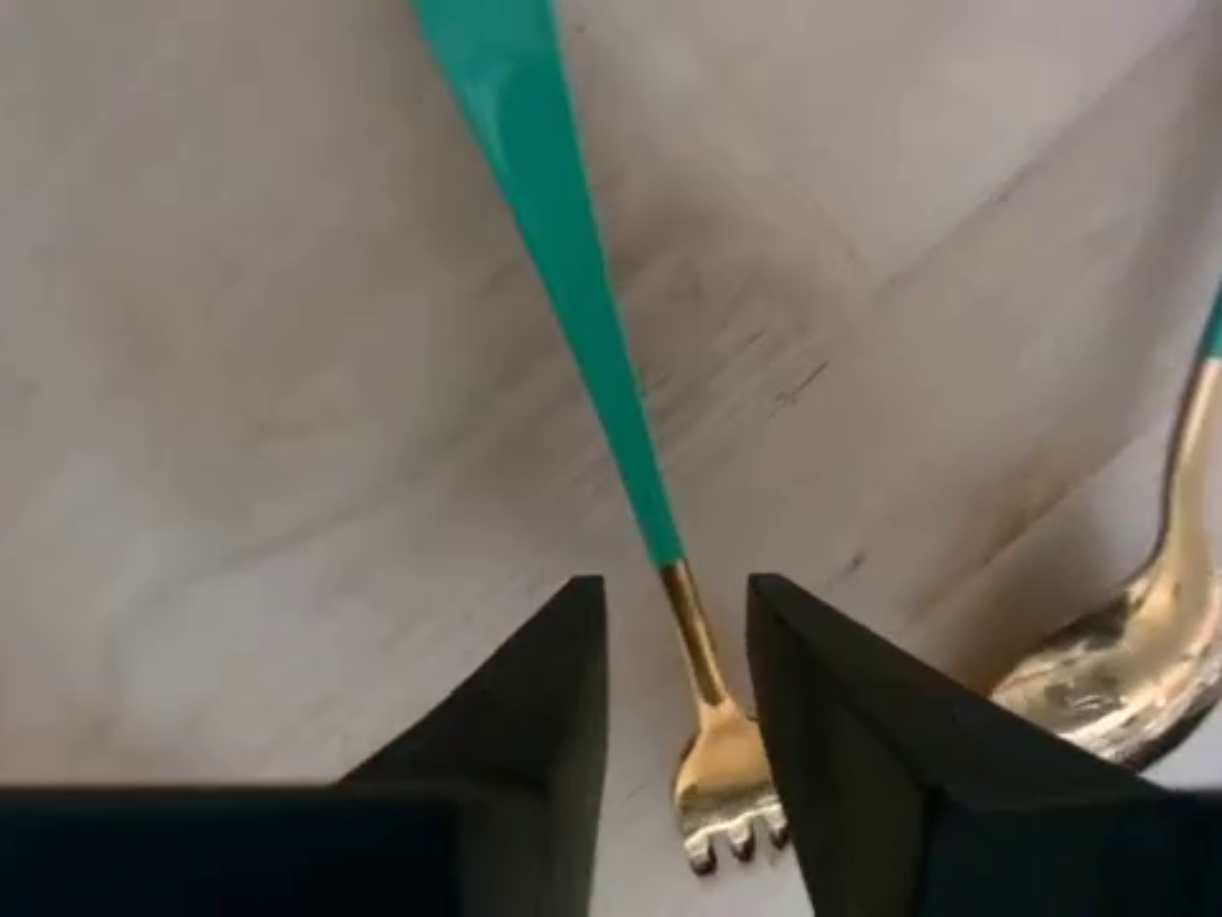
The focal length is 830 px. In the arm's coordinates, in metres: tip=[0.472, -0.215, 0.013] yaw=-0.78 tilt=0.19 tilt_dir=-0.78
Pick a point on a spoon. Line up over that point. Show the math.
Spoon: at (1197, 510)
Where the gripper would land: (645, 567)
Gap right in the image ≈ 0.085 m
Gap up in the image ≈ 0.005 m
Image right, in the arm's axes = (cos(yaw), sin(yaw)) = (cos(-0.78), sin(-0.78)) = (0.711, -0.703)
Image up, in the arm's axes = (-sin(yaw), cos(yaw)) = (0.703, 0.711)
Move = gap right × image right + gap up × image up = 0.085 × (0.711, -0.703) + 0.005 × (0.703, 0.711) = (0.064, -0.056) m
Target = tip + move = (0.472, -0.215) + (0.064, -0.056) = (0.536, -0.271) m
Distance to move = √(0.064² + (-0.056)²) = 0.085 m
Already lined up (within 0.02 m)? 0.085 ≥ 0.02, so no
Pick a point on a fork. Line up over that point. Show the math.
Fork: at (630, 452)
Where the gripper would land: (645, 567)
Gap right in the image ≈ -0.004 m
Gap up in the image ≈ 0.020 m
Image right, in the arm's axes = (cos(yaw), sin(yaw)) = (cos(-0.78), sin(-0.78)) = (0.711, -0.703)
Image up, in the arm's axes = (-sin(yaw), cos(yaw)) = (0.703, 0.711)
Move = gap right × image right + gap up × image up = -0.004 × (0.711, -0.703) + 0.020 × (0.703, 0.711) = (0.011, 0.017) m
Target = tip + move = (0.472, -0.215) + (0.011, 0.017) = (0.483, -0.198) m
Distance to move = √(0.011² + 0.017²) = 0.02025 m
Already lined up (within 0.02 m)? 0.02025 ≥ 0.02, so no
